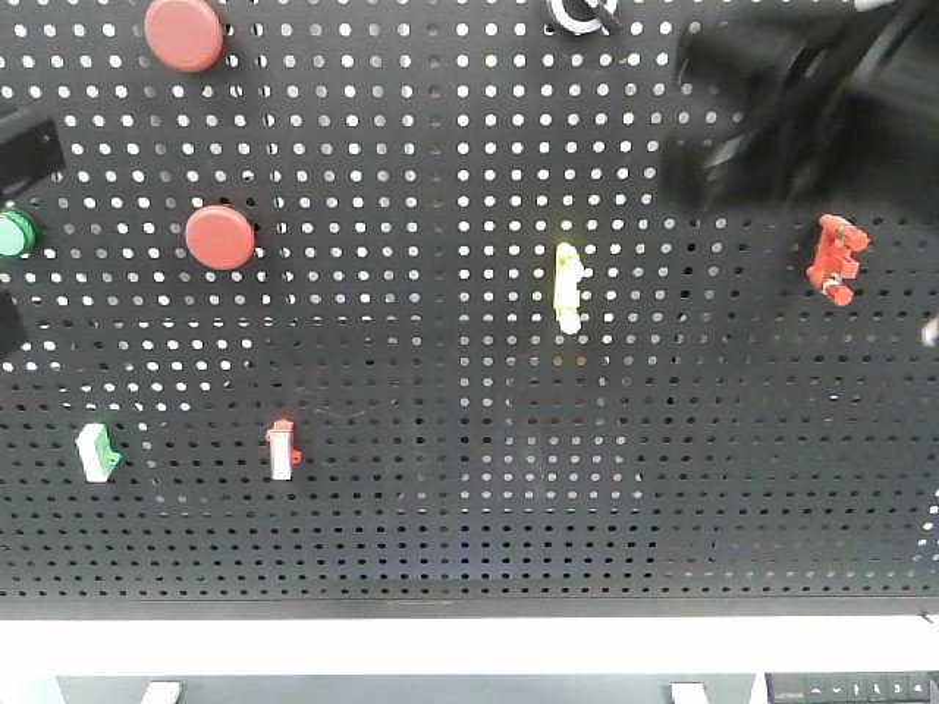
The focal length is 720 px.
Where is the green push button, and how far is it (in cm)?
(19, 239), 42.7 cm
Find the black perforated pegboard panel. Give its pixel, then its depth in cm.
(335, 310), 46.4 cm
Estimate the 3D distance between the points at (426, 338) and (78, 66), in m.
0.251
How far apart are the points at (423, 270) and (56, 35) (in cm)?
23.6
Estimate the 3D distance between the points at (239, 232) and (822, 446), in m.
0.419
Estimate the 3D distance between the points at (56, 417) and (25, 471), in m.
0.057
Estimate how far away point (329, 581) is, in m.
0.569
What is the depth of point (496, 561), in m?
0.562
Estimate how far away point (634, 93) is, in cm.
41.0
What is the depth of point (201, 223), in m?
0.415
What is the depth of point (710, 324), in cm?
47.5
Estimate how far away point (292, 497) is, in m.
0.532
